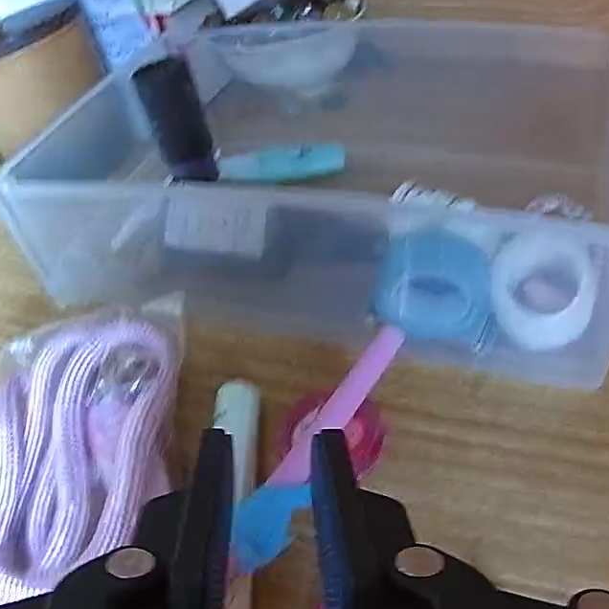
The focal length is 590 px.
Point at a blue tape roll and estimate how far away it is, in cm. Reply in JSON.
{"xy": [432, 284], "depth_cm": 18.3}
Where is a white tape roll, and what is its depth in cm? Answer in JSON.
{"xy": [544, 280], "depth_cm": 16.2}
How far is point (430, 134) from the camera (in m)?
0.319
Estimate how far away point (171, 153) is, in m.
0.256
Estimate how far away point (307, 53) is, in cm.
31.6
